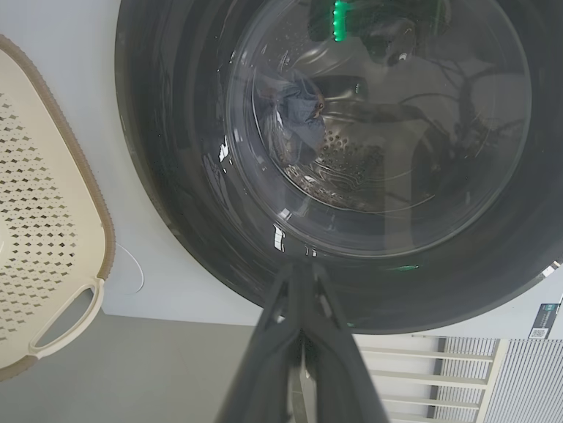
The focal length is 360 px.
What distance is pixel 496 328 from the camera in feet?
1.432

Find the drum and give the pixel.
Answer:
[355,166]

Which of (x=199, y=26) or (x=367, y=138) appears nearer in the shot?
(x=199, y=26)

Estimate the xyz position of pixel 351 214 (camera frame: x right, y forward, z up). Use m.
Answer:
(0.082, 0.416, -0.003)

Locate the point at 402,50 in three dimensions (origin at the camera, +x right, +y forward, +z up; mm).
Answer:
(114, 326, 151)

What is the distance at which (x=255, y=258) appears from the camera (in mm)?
401

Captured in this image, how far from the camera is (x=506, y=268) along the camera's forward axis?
34.8 cm

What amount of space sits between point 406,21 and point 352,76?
0.069 m

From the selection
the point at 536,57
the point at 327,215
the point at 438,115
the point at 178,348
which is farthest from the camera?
the point at 178,348

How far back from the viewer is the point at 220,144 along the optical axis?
366 millimetres

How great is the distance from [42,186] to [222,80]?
0.254 meters

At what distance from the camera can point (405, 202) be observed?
0.384m

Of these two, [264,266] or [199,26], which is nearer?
[199,26]

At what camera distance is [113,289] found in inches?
21.98

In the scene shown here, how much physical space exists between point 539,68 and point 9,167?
21.40 inches

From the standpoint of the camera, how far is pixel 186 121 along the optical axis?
34.2cm

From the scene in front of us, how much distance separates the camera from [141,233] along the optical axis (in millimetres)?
481

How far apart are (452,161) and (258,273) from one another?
238 millimetres
